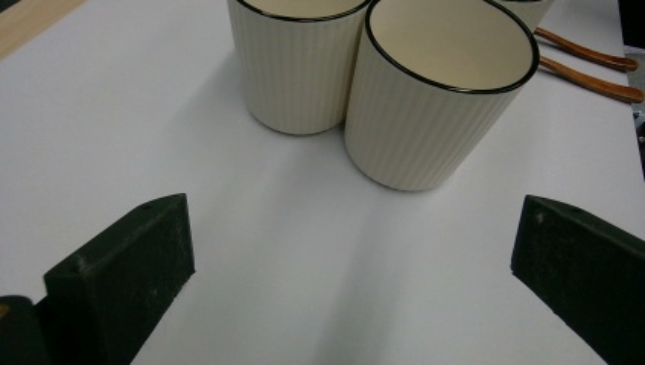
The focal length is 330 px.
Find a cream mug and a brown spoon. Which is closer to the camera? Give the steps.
Cream mug: at (446, 63), depth ~ 22.1 cm
Brown spoon: at (621, 64), depth ~ 31.5 cm
Compare the depths: 22.1 < 31.5
Closer to the camera: cream mug
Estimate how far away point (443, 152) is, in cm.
18.4
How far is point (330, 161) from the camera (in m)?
0.235
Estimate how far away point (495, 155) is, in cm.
25.1
